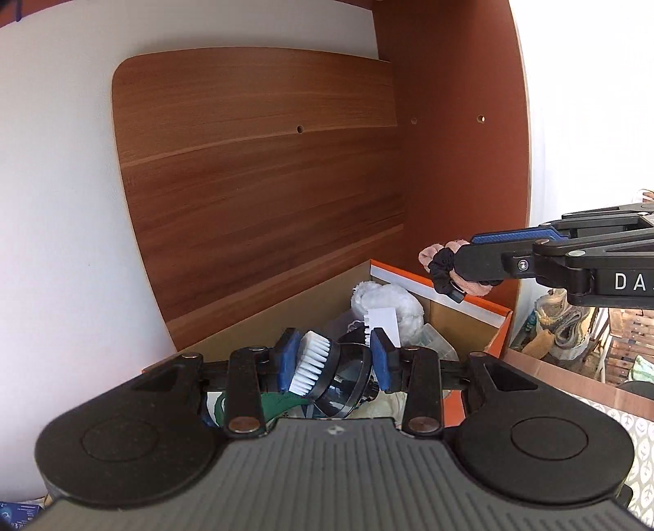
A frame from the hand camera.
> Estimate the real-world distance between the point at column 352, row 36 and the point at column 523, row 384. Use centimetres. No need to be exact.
41 cm
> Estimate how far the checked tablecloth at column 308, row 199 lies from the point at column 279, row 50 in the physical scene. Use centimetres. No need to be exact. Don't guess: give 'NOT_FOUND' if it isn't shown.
NOT_FOUND
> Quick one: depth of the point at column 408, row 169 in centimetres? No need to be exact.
40 cm
